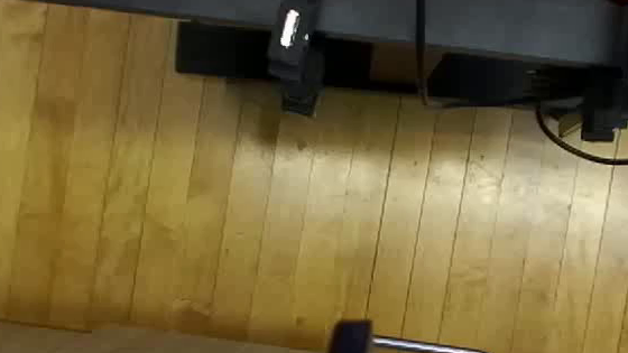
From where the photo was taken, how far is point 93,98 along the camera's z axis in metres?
1.270

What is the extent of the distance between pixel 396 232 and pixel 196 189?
0.300 m

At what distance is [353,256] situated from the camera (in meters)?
1.235

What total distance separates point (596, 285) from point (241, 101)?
1.995 feet

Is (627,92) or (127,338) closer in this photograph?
(627,92)

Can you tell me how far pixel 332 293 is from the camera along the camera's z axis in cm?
122.7

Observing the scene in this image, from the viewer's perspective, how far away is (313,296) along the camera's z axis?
1.227m

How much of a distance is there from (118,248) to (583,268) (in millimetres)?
697

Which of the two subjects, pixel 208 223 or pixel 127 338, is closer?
pixel 127 338

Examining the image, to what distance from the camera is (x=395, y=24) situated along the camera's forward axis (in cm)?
49.7

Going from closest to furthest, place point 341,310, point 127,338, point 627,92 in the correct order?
1. point 627,92
2. point 127,338
3. point 341,310

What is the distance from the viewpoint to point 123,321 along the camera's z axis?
4.056 feet

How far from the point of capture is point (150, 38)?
1.279 metres

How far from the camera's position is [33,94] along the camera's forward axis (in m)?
1.273

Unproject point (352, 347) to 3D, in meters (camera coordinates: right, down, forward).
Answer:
(0.007, 0.030, 0.143)

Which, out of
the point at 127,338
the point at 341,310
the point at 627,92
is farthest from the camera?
the point at 341,310

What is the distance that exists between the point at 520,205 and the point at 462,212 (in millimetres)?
92

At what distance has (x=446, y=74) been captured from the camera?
1121mm

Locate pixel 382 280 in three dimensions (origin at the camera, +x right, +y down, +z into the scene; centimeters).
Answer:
(10.4, 15.7, 122.9)

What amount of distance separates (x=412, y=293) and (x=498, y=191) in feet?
0.677

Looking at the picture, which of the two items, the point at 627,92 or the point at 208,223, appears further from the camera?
the point at 208,223

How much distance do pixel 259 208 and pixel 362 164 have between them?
0.550ft

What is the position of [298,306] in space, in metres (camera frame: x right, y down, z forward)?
(-0.021, 0.194, 1.226)
